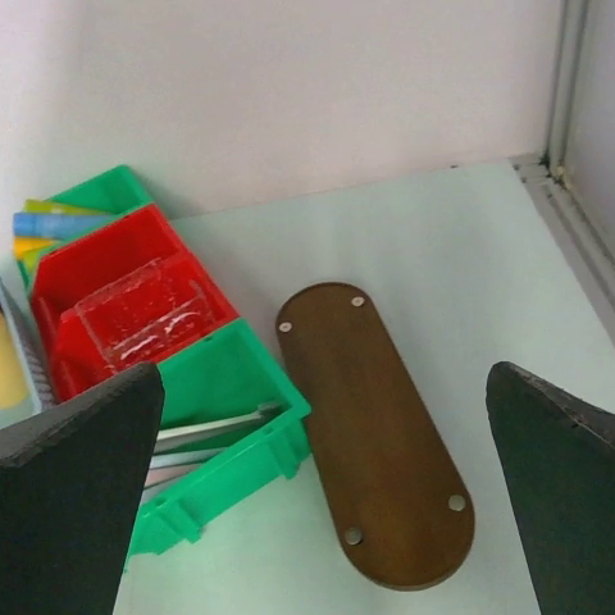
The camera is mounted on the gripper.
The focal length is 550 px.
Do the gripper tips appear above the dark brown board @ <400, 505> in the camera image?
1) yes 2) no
1) yes

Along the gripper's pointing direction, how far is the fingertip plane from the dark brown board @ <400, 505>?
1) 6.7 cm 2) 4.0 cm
1) 6.7 cm

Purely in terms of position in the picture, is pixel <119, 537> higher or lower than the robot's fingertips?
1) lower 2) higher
1) lower

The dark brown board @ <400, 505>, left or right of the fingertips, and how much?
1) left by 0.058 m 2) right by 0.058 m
2) right by 0.058 m

